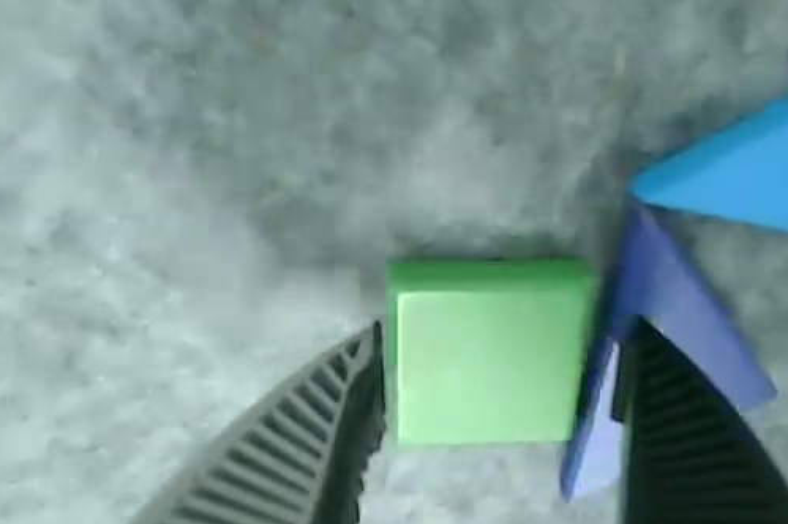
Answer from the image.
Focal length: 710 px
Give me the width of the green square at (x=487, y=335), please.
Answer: About 3.4 centimetres.
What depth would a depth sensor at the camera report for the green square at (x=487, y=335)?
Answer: Maybe 12.0 centimetres.
